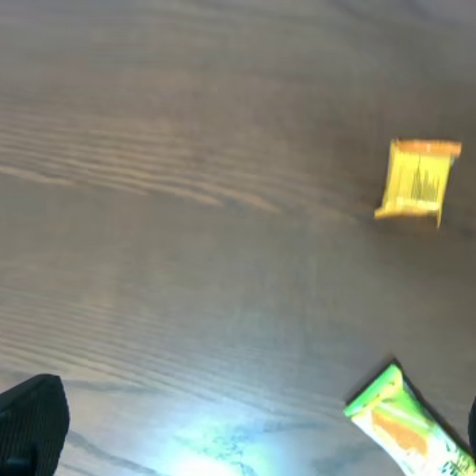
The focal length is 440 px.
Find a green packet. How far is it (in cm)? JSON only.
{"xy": [387, 411], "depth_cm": 35.3}
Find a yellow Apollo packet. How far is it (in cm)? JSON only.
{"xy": [419, 157], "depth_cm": 39.2}
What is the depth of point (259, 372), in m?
0.390
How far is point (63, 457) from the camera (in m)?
0.393
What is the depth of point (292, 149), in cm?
43.6
